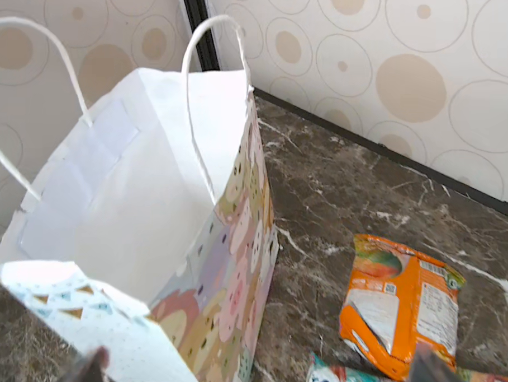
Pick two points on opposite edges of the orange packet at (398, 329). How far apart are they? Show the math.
Actual span ≈ 14.0 cm
Opposite edges: (390, 377), (414, 250)
Apparent span = √((414 - 390)² + (377 - 250)²) = 129 px
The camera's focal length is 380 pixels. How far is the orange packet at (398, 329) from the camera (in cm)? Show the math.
Depth = focal length × actual span / apparent span = 380 × 14.0 / 129 = 41.2 cm
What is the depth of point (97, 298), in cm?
21.3
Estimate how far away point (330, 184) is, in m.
0.580
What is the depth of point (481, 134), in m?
0.517
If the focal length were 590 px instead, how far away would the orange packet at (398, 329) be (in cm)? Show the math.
Depth = focal length × actual span / apparent span = 590 × 14.0 / 129 = 64.0 cm
